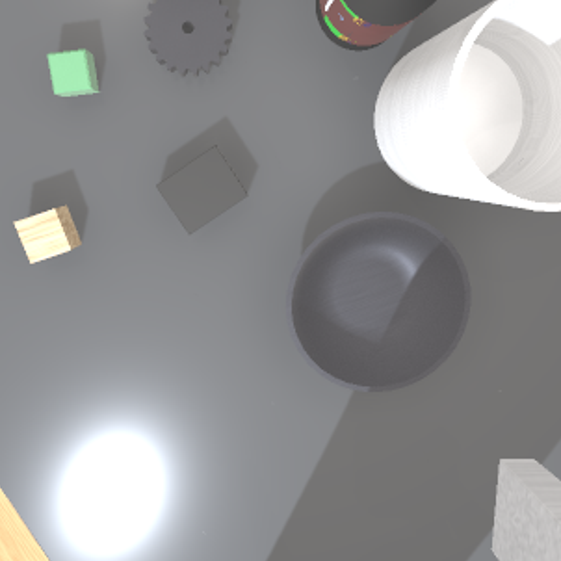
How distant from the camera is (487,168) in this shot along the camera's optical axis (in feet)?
1.083

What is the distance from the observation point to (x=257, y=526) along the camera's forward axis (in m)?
0.367

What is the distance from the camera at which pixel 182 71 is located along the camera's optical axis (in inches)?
11.78

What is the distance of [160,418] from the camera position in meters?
0.349

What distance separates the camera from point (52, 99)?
0.309m

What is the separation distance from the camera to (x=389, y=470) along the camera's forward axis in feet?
1.202

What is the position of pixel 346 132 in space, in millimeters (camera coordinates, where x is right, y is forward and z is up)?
(35, 324, 79)

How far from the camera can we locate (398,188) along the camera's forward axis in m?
0.332

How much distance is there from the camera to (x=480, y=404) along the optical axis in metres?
0.362
